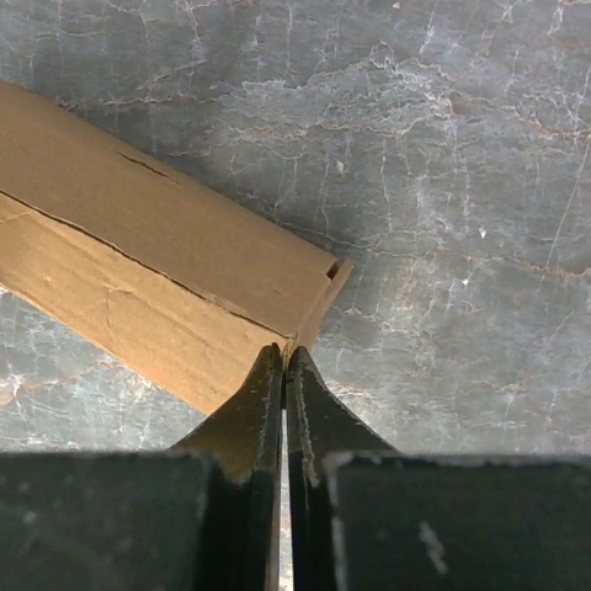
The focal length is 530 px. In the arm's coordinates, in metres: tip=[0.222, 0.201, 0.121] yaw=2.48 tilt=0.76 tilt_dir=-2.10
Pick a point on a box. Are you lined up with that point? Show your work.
Box: at (171, 276)
Where the gripper would land if lowered vertically: (317, 299)
Gap right in the image ~ -0.030 m
Gap up in the image ~ 0.022 m
Image right, in the arm's axes = (cos(yaw), sin(yaw)) = (cos(2.48), sin(2.48)) = (-0.789, 0.614)
Image up, in the arm's axes = (-sin(yaw), cos(yaw)) = (-0.614, -0.789)
Move = gap right * image right + gap up * image up = -0.030 * (-0.789, 0.614) + 0.022 * (-0.614, -0.789) = (0.010, -0.036) m
New position = tip + move = (0.222, 0.201) + (0.010, -0.036) = (0.232, 0.165) m
Length of the move = sqrt(0.010**2 + (-0.036)**2) = 0.037 m
Lined up (within 0.02 m)? 0.037 >= 0.02, so no
